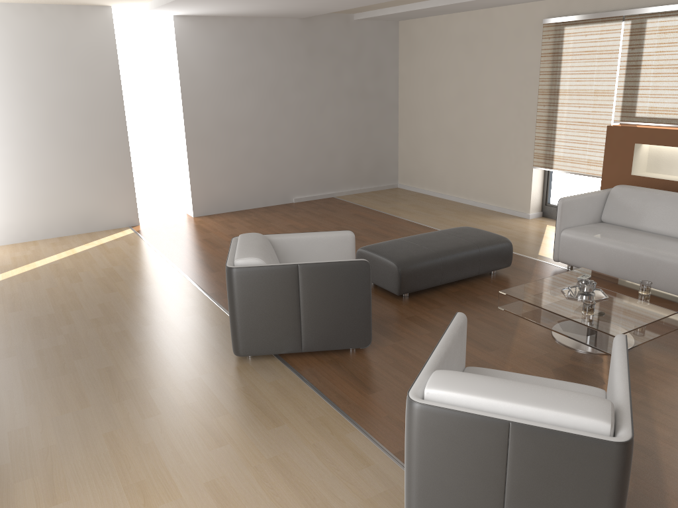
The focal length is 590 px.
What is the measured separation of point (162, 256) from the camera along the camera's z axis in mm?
6131

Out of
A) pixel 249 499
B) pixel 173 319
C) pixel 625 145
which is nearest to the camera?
pixel 249 499

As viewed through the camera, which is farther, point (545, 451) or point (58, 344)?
point (58, 344)

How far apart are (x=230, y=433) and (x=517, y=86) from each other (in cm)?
569

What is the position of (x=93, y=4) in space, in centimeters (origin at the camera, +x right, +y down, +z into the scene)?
(-273, -278, 653)

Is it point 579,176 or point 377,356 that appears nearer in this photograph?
point 377,356

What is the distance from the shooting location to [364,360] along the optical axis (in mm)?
3817

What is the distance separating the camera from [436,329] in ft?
13.9

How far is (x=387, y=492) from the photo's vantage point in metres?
2.61

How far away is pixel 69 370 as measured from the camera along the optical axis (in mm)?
3782

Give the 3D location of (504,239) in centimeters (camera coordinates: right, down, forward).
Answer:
(149, -13, 527)

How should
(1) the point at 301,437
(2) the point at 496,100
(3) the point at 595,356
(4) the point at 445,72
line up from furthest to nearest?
(4) the point at 445,72 > (2) the point at 496,100 > (3) the point at 595,356 > (1) the point at 301,437

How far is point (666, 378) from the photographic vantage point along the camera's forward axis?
11.5 ft

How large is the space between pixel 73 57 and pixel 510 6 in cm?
510

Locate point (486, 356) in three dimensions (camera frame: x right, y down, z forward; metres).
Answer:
(0.96, 0.67, 3.83)

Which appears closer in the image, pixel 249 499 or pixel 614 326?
pixel 249 499

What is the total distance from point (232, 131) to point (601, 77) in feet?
14.8

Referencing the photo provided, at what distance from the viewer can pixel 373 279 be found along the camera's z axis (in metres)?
5.02

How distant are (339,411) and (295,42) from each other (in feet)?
20.0

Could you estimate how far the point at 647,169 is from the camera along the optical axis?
19.8ft

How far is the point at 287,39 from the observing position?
26.0 feet

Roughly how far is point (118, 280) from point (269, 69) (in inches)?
150

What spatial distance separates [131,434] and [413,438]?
5.52 feet
